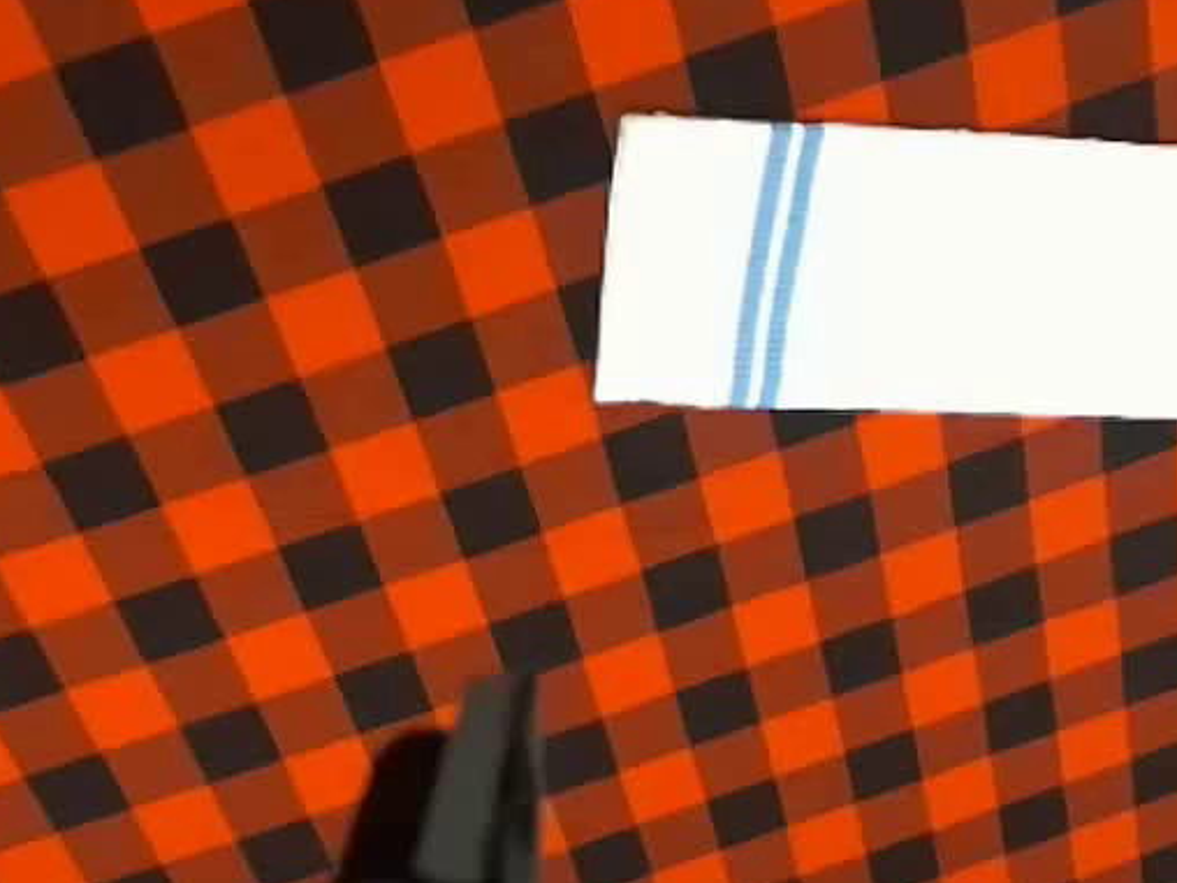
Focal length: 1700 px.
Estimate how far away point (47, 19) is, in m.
0.664
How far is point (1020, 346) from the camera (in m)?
0.813
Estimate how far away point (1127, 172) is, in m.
0.775
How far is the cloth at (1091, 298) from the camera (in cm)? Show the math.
Actual size ≈ 13.7 cm
Endpoints: (1088, 416), (1095, 142)
Apparent size = √((1095 - 1088)² + (416 - 142)²) = 274 px
Depth = focal length · actual size / apparent size = 1700 · 13.7 / 274 = 85.0 cm
